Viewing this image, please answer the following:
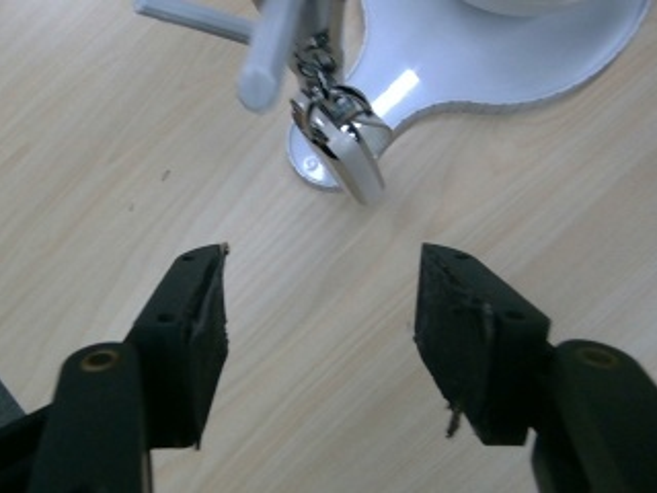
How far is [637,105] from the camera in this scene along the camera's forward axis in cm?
28.4

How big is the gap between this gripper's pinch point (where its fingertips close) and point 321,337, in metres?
0.179

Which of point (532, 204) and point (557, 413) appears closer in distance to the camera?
point (557, 413)

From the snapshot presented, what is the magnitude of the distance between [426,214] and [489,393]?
218 mm

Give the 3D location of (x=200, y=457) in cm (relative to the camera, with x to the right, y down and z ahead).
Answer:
(-8.4, 13.8, 28.4)

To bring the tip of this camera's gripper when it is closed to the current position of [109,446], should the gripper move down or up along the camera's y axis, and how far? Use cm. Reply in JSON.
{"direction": "down", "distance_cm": 1.6}

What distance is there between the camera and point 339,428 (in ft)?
0.923

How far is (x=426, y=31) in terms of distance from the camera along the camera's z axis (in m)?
0.281

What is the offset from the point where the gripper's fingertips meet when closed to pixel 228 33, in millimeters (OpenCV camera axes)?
(-32, -78, 30)

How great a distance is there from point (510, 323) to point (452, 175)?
0.227 metres

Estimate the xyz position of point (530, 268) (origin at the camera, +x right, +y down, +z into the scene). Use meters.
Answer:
(0.121, 0.013, 0.281)

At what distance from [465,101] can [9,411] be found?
3.740ft

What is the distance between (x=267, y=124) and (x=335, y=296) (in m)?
0.123

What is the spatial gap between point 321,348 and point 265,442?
7.1cm

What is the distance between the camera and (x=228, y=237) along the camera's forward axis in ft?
0.961

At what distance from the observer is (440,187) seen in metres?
0.287

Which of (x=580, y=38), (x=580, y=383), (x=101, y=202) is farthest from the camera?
(x=101, y=202)

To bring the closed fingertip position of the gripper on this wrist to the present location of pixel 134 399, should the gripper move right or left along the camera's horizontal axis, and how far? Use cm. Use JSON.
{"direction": "left", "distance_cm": 2.5}

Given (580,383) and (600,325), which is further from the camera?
(600,325)

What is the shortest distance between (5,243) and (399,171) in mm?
282

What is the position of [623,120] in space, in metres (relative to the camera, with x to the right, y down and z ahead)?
(0.176, -0.076, 0.284)

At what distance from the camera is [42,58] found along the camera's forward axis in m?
0.307

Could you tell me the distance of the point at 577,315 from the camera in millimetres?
278

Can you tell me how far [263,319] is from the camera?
0.288 meters

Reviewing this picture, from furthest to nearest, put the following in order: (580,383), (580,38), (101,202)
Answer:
(101,202)
(580,38)
(580,383)

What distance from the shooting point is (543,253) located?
0.281m

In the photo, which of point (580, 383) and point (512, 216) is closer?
point (580, 383)
